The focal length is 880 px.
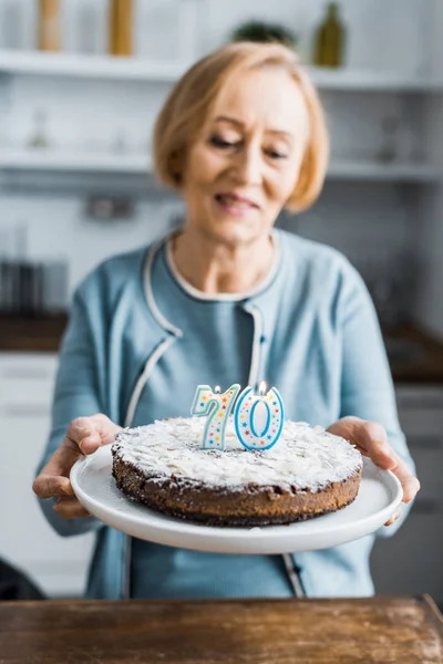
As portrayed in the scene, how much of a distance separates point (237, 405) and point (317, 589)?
0.50 metres

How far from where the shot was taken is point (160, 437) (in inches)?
43.1

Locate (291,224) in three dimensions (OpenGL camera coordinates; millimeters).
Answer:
(299, 459, -3734)

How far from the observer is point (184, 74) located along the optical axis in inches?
60.7

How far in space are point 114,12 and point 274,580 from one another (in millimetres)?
2571

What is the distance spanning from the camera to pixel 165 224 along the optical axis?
12.2ft

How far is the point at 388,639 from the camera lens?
1120 millimetres

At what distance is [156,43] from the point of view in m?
3.50

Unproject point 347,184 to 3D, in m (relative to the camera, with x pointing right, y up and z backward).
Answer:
(0.54, 0.64, -3.78)

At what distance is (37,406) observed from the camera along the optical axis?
3027 mm

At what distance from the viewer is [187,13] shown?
11.4ft

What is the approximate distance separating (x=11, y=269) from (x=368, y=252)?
150cm

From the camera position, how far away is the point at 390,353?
313cm

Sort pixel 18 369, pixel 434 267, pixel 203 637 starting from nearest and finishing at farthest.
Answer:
pixel 203 637, pixel 18 369, pixel 434 267

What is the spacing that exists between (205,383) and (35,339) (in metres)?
1.67

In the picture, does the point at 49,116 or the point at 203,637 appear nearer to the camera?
the point at 203,637

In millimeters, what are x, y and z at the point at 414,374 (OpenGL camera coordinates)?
(639, -141, -2904)

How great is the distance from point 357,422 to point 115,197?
2649 mm

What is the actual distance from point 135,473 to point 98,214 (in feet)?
9.04

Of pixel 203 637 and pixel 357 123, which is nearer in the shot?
pixel 203 637

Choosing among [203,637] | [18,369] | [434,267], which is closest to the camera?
[203,637]

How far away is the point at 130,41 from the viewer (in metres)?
3.36
